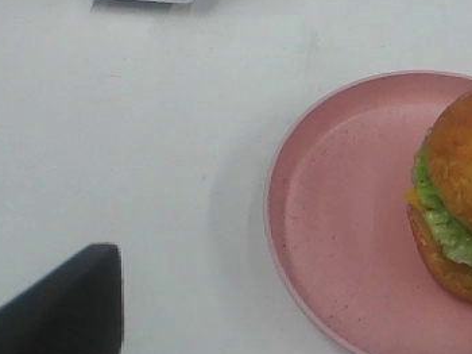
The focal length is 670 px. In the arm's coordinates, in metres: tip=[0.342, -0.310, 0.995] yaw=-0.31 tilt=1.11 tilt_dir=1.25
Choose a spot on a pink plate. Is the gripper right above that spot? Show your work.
Pink plate: at (340, 212)
Spot straight below the gripper: below the picture
Gap right in the picture ~ 0.020 m
Gap up in the picture ~ 0.176 m
Picture right, in the arm's axes = (cos(yaw), sin(yaw)) = (cos(-0.31), sin(-0.31)) = (0.952, -0.305)
Picture up, in the arm's axes = (-sin(yaw), cos(yaw)) = (0.305, 0.952)
Move = gap right * picture right + gap up * picture up = 0.020 * (0.952, -0.305) + 0.176 * (0.305, 0.952) = (0.073, 0.161) m
Target = tip + move = (0.342, -0.310) + (0.073, 0.161) = (0.415, -0.149) m
Length of the move = sqrt(0.073**2 + 0.161**2) = 0.177 m
Lined up (within 0.02 m)? 0.177 >= 0.02, so no
